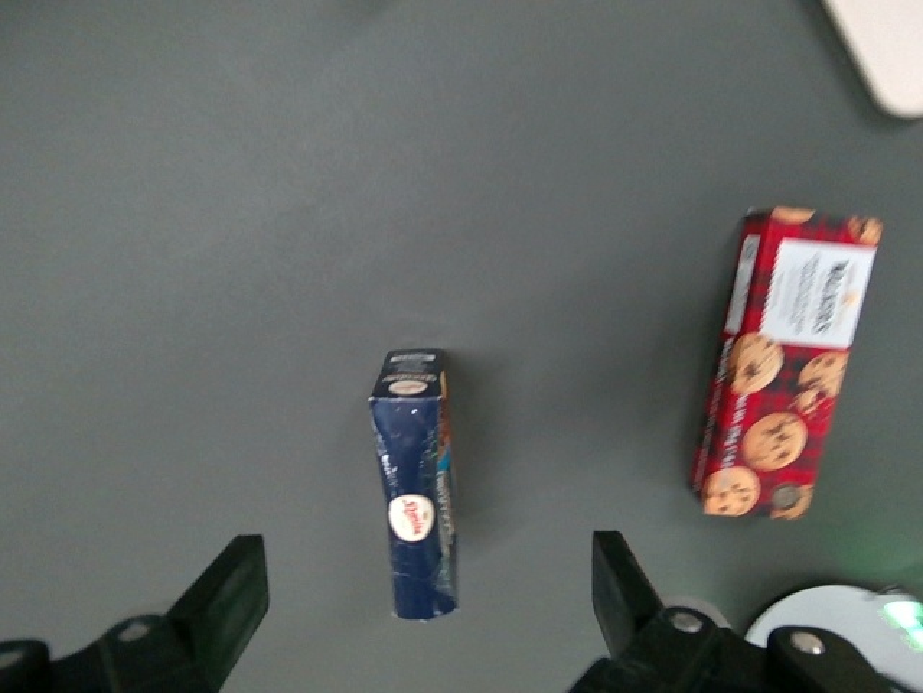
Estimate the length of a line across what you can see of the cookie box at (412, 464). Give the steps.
Physical size ≈ 18.3 cm
Edge pixels: (404, 349), (425, 620)
Size in pixels = √((425 − 404)² + (620 − 349)²) = 272 px
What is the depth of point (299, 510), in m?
0.449
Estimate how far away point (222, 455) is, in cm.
43.8
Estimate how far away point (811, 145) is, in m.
0.405
